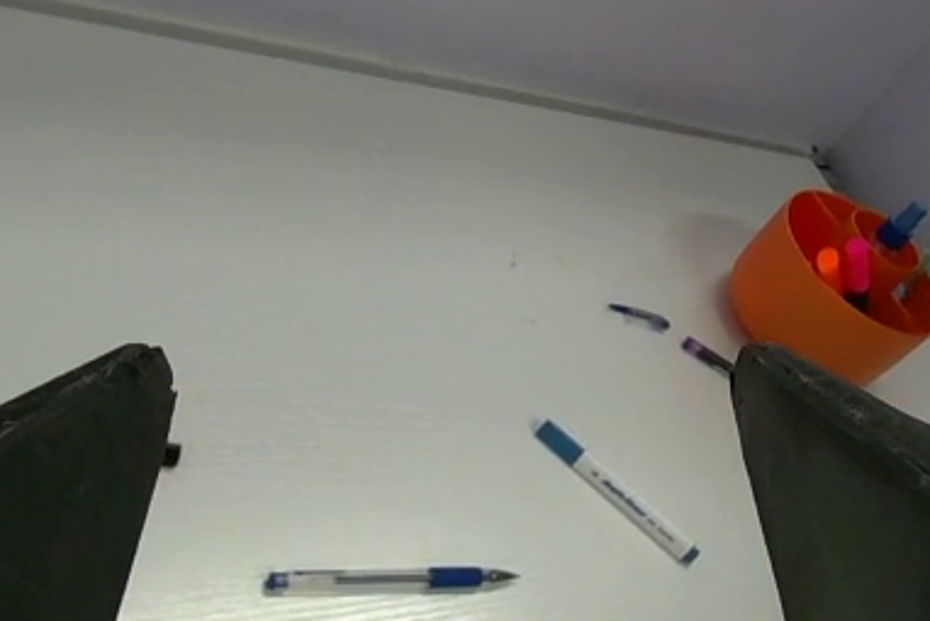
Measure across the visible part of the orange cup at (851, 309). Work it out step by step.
Actual size: about 13.9 cm
Edge pixels: (765, 229), (904, 357)
Size in the image = sqrt((904 - 765)^2 + (357 - 229)^2) = 189 px
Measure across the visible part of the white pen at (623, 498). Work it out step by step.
Actual size: about 12.3 cm
Edge pixels: (539, 424), (692, 559)
Size in the image = sqrt((692 - 539)^2 + (559 - 424)^2) = 204 px
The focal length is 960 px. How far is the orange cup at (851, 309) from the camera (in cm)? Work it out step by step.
Distance = focal length * actual size / size in the image = 960 * 13.9 / 189 = 70.6 cm
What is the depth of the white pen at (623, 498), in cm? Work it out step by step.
Distance = focal length * actual size / size in the image = 960 * 12.3 / 204 = 57.9 cm
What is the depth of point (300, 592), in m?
0.454
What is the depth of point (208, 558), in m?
0.445
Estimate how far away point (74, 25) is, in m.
0.648
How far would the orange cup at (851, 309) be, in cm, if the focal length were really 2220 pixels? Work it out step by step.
Distance = focal length * actual size / size in the image = 2220 * 13.9 / 189 = 163.3 cm
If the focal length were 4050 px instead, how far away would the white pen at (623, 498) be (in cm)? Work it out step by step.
Distance = focal length * actual size / size in the image = 4050 * 12.3 / 204 = 244.2 cm
